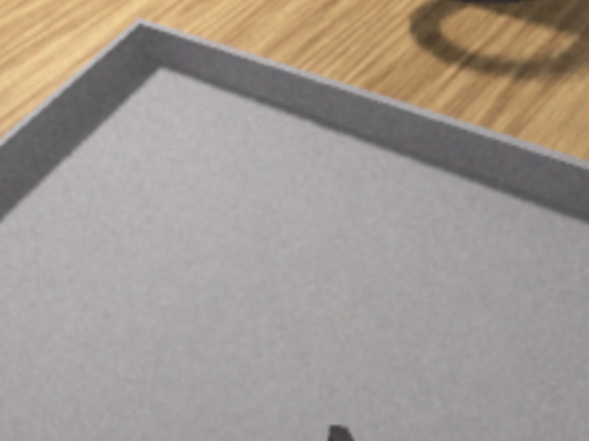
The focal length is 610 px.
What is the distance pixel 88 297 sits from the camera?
18.3 centimetres

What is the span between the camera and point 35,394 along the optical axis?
16.6 centimetres

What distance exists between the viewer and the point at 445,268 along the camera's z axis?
0.609 ft

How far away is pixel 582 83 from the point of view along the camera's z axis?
23.1cm

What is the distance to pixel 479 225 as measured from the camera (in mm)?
194

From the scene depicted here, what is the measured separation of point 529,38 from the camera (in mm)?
247

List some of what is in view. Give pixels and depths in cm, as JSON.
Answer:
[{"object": "tray", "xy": [373, 297], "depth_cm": 18.1}]

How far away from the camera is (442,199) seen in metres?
0.200
